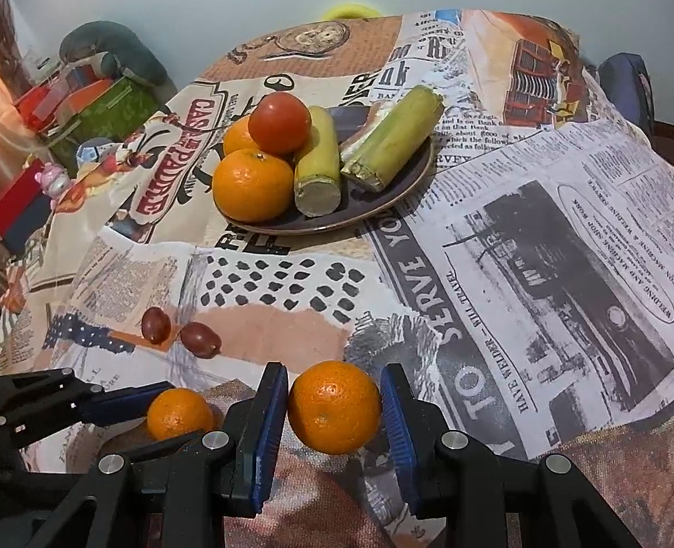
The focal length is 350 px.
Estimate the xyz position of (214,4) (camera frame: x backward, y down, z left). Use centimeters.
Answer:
(-104.4, -110.7, 48.9)

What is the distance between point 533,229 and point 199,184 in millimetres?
314

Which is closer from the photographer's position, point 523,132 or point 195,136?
point 523,132

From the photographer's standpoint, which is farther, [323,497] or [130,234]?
[130,234]

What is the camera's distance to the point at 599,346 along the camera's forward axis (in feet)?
0.49

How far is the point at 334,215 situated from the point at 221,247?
0.10 metres

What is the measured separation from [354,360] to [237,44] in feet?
4.91

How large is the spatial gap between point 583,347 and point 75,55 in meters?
1.95

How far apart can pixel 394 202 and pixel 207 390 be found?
173 millimetres

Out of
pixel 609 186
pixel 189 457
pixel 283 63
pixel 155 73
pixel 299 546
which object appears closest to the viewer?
pixel 189 457

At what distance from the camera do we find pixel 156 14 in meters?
1.06

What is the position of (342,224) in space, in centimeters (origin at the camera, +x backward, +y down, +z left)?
(-23.3, -3.3, -0.4)

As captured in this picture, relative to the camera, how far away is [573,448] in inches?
4.97

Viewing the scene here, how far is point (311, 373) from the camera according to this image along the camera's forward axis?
113 mm

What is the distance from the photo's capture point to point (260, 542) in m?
0.12

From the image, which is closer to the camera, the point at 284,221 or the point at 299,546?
the point at 299,546

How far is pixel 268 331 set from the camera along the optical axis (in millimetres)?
207

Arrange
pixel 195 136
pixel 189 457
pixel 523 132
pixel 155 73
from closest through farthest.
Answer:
pixel 189 457, pixel 523 132, pixel 195 136, pixel 155 73

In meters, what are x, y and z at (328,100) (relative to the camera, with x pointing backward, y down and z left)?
(-0.411, -0.223, 0.010)

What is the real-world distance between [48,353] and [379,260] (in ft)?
1.09

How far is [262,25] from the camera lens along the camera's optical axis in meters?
1.13

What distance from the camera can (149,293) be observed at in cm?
26.0

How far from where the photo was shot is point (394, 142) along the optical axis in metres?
0.24
